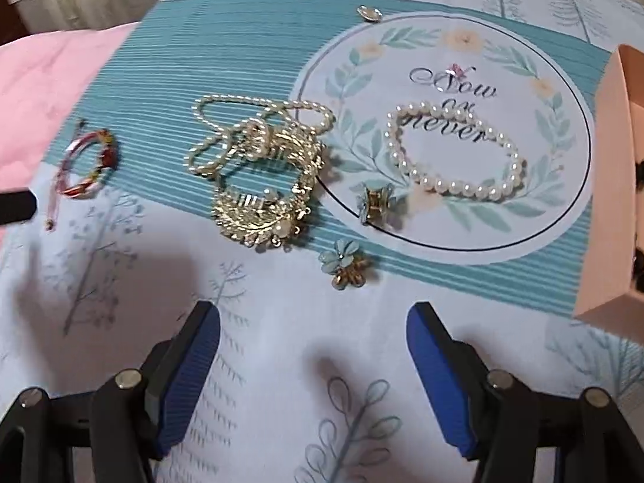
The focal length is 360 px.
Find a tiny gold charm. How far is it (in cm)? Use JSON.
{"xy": [342, 263], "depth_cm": 16.0}
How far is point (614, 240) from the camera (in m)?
0.119
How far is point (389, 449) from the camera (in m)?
0.131
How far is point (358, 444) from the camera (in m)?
0.134
